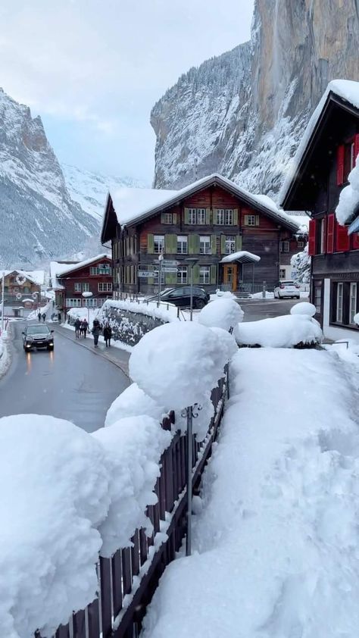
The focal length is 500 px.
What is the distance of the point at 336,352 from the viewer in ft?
49.3

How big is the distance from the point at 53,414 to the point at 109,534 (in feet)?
40.9

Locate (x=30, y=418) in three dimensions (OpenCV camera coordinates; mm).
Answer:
(-802, 537, 2699)

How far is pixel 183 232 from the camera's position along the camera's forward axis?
41.1 m

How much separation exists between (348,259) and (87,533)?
18.2m

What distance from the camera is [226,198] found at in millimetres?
41625

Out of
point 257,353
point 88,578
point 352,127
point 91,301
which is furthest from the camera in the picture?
point 91,301

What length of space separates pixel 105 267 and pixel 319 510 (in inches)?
2234

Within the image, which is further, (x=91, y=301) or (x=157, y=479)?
(x=91, y=301)

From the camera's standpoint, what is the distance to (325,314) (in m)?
21.2

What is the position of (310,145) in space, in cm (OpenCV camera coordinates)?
(530, -699, 2022)

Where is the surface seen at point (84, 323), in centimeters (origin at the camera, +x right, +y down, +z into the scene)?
(-755, 33, 3978)

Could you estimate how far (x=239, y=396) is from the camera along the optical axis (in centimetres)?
977

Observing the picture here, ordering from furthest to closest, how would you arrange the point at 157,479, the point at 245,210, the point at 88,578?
the point at 245,210, the point at 157,479, the point at 88,578

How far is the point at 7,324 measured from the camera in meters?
64.5

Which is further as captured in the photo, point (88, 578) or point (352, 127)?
point (352, 127)

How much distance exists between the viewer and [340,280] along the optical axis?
19.7 meters

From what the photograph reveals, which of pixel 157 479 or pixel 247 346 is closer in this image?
pixel 157 479

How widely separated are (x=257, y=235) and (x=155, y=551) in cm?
4014

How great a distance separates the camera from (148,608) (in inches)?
164

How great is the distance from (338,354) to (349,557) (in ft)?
37.6

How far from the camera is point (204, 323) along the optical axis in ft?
38.8

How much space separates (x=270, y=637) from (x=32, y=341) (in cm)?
2958
